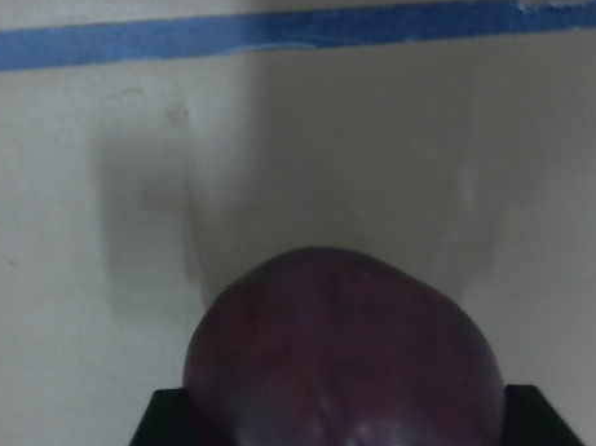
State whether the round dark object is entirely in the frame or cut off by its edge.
It is cut off by the bottom edge of the frame.
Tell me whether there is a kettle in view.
No, there isn't one.
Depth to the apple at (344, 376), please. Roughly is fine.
Approximately 13 centimeters.
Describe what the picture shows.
A dark red, round object that looks like a fruit sits at the bottom between dark gripper tips, in front of a pale grayish surface with a blue stripe across the top.
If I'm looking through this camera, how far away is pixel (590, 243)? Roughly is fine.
I'd estimate 19 centimeters.
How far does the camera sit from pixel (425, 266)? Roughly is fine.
Maybe 19 centimeters.
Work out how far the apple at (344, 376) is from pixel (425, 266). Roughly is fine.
roughly 7 centimeters
